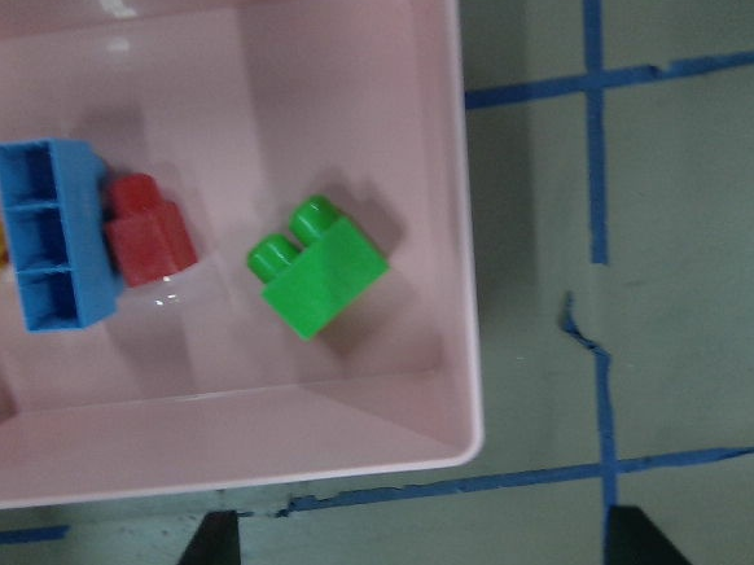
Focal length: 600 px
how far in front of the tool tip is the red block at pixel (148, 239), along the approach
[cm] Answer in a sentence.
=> I'd say 17.0 cm.
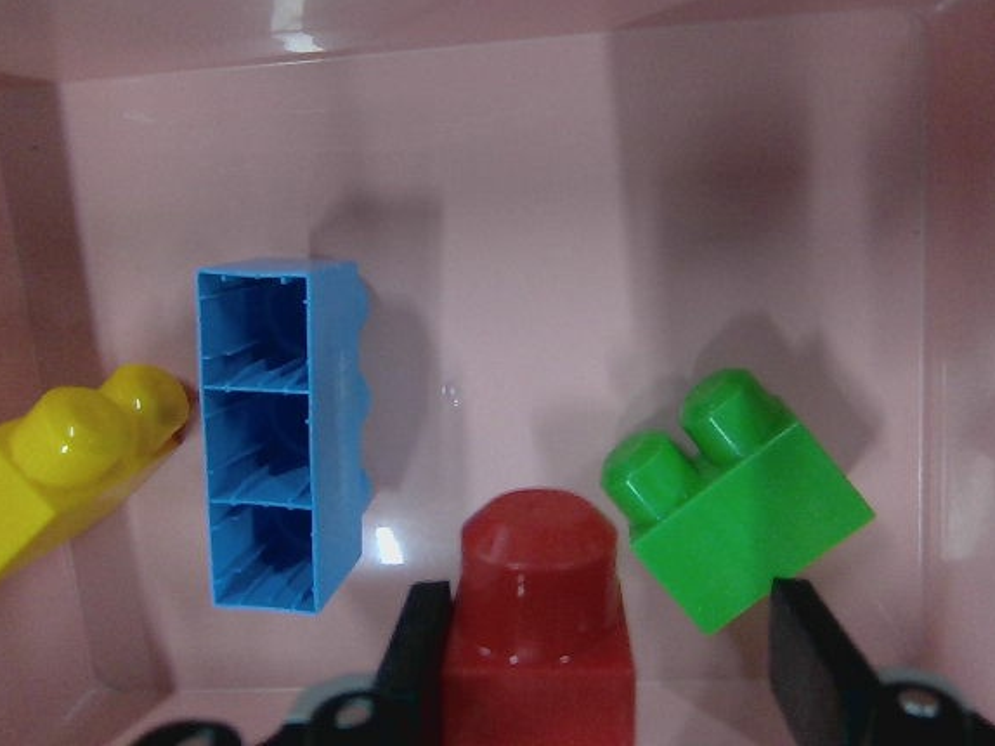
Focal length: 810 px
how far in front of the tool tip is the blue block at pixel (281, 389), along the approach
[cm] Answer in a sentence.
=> I'd say 6.0 cm.
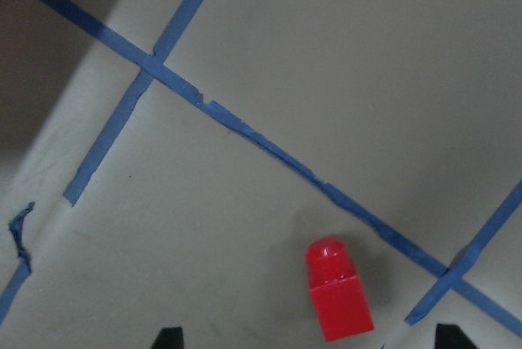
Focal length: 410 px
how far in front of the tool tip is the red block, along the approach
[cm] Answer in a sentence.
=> I'd say 8.5 cm.
